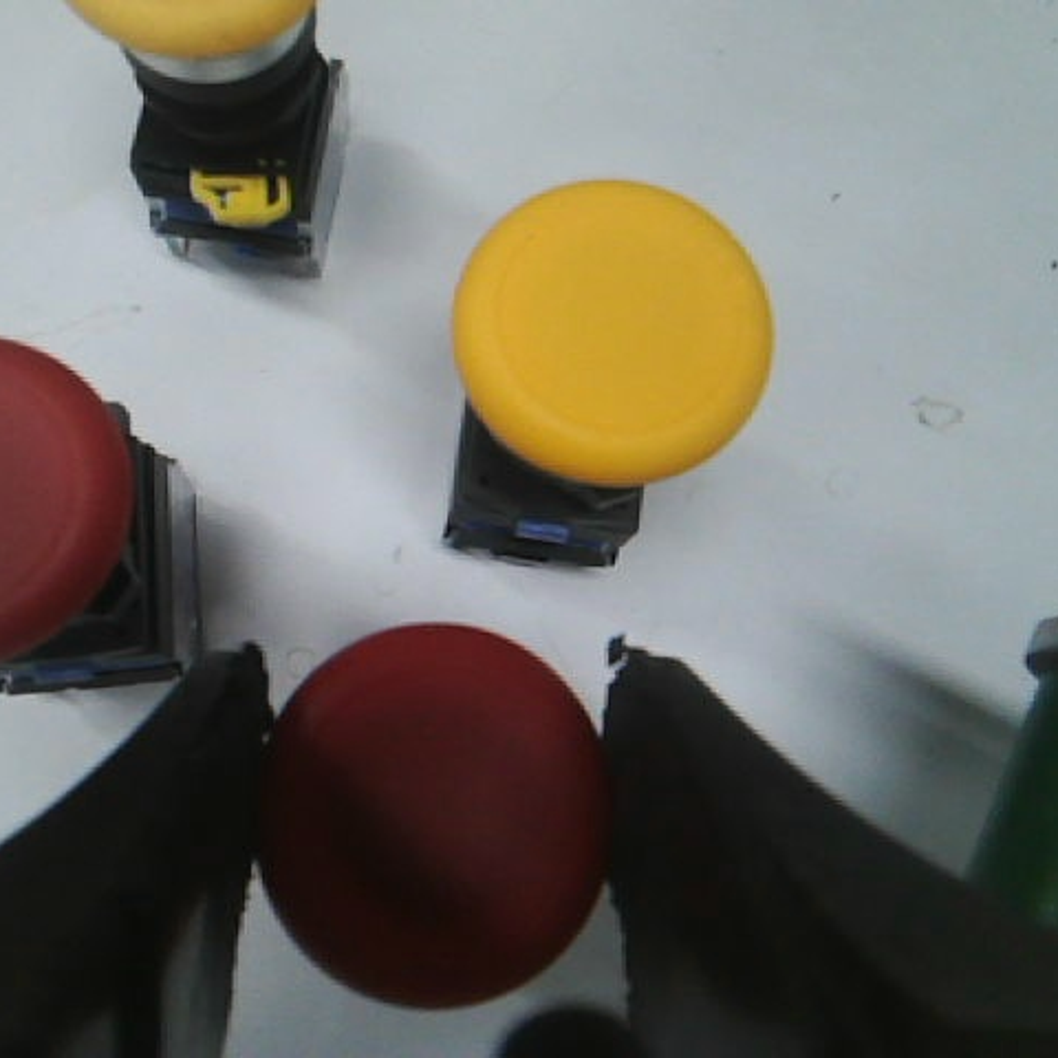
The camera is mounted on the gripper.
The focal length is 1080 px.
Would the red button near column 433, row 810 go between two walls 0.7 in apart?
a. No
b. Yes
a
